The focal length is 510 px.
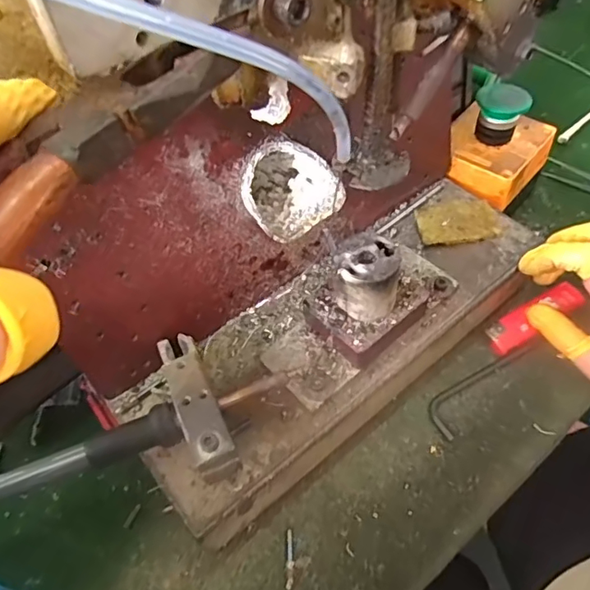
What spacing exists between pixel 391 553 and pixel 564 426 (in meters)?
0.140

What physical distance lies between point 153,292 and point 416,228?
0.193 meters

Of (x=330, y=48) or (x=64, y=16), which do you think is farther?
(x=330, y=48)

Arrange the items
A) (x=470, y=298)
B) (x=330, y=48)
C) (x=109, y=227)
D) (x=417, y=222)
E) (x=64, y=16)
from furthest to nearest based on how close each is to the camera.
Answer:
(x=417, y=222) > (x=470, y=298) > (x=109, y=227) > (x=330, y=48) > (x=64, y=16)

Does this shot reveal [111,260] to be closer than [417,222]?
Yes

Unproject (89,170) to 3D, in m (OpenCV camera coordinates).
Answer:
(-0.054, -0.033, 0.135)

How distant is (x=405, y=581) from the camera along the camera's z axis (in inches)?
11.42

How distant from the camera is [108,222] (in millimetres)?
257

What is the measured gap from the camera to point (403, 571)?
0.293 metres

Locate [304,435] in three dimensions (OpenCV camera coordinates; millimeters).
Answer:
(5, 80, 293)

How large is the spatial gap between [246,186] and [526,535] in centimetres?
49.8

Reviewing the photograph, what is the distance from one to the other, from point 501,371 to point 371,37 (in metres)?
0.259

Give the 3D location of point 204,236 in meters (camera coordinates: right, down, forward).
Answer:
(-0.052, -0.034, 0.294)

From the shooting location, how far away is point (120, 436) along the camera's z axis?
263 mm

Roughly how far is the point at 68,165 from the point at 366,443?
267mm

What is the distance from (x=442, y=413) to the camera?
0.348 metres

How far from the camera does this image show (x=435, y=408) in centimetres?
34.5

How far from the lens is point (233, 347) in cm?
33.1

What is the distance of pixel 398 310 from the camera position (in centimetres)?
30.0

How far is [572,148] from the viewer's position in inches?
18.94

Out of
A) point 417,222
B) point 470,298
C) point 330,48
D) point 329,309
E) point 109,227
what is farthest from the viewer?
point 417,222

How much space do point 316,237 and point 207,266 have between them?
83 mm

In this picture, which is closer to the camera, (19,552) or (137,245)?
(137,245)
